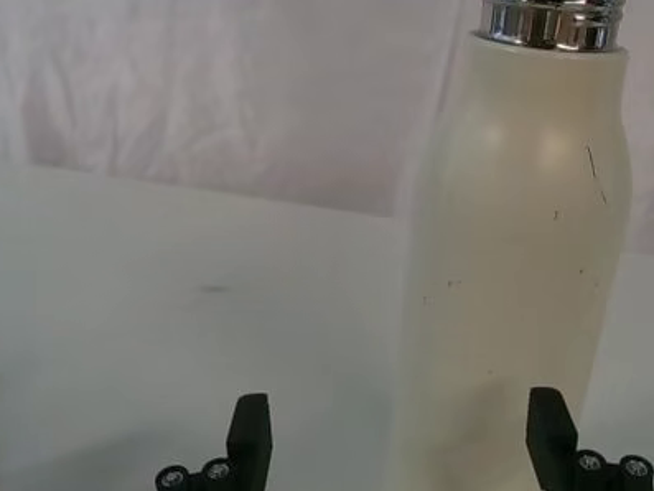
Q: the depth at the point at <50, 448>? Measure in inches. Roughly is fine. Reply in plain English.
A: That's 12 inches.
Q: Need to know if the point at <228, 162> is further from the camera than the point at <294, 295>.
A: Yes
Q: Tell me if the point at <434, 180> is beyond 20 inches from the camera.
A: No
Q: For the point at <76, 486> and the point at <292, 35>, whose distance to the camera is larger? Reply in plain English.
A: Looks like the point at <292, 35>.
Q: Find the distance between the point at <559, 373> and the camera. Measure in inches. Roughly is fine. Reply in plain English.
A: It's 8 inches away.
